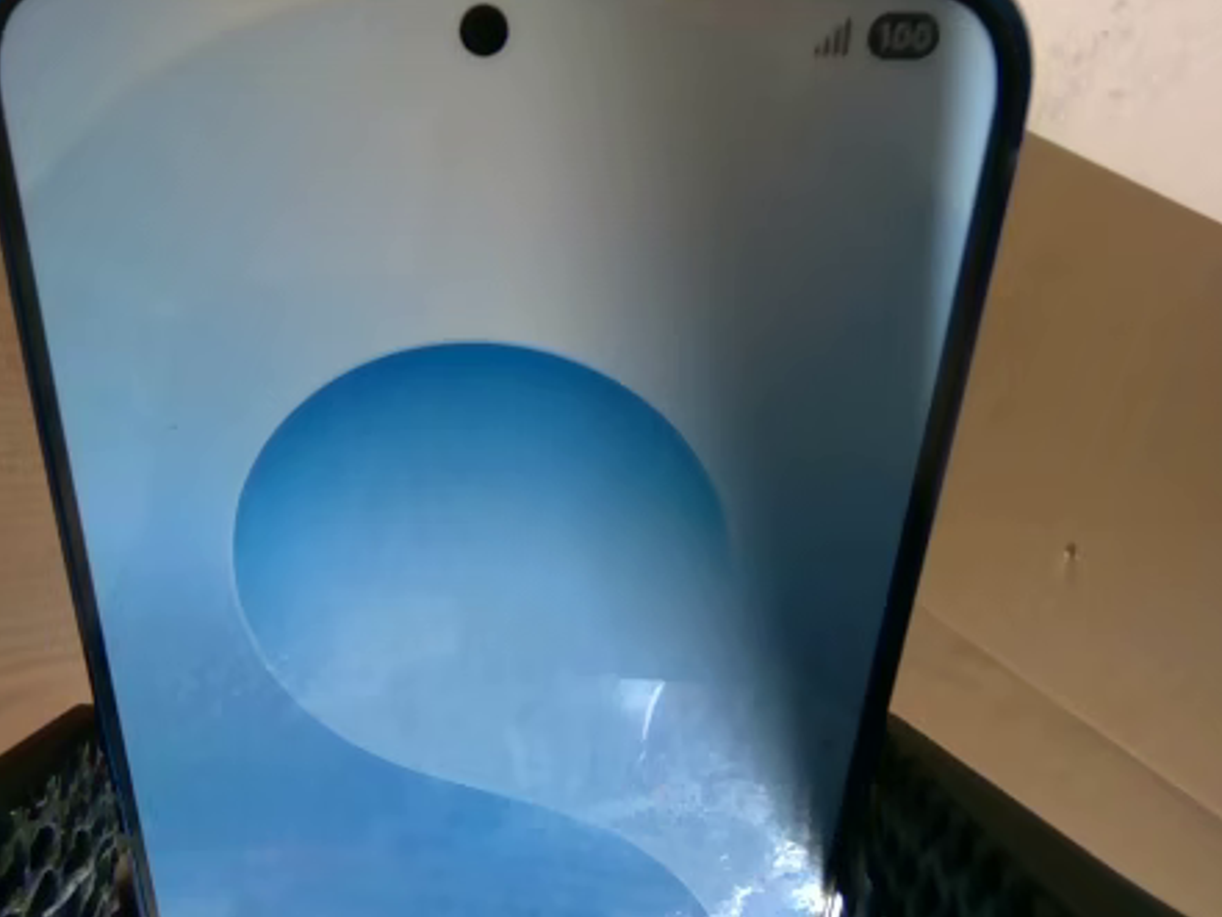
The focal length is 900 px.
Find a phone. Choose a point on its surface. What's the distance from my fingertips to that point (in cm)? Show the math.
Where the fingertips would meet: at (484, 759), depth ≈ 9.5 cm
Phone: at (502, 228), depth ≈ 7.1 cm
Ahead = object depth - fingertip depth = 7.1 - 9.5 = -2.4 cm
Right of the fingertips ≈ 0.2 cm
Down from the fingertips ≈ -5.0 cm
Distance = √(ahead² + right² + down²) = √((-2.4)² + 0.2² + (-5.0)²) = 5.5 cm
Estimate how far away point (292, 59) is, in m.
0.067
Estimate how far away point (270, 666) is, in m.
0.087
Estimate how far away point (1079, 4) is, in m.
0.596
